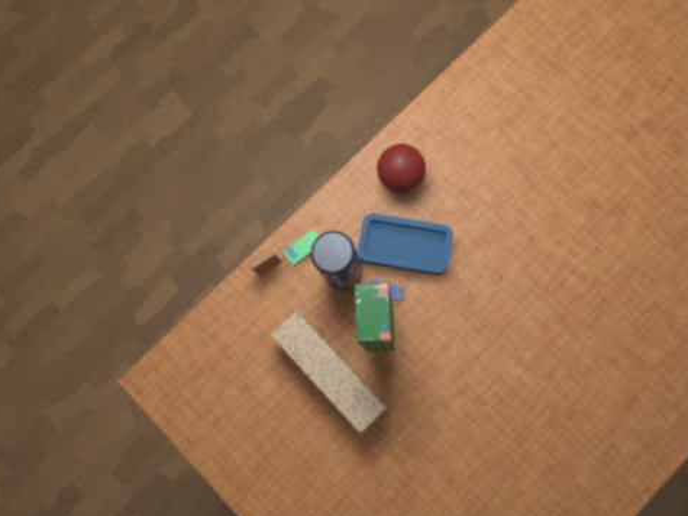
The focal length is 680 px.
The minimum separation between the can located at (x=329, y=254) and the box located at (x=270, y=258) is 6 cm.
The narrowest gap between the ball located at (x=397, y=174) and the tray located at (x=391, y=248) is 3 cm.
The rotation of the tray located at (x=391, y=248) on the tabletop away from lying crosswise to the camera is 11°.
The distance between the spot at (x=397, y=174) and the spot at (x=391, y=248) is 10 cm.
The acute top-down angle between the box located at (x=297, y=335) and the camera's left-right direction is 47°.
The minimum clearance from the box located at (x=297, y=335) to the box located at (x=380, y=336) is 3 cm.
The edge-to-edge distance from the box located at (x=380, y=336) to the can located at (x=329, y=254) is 3 cm.
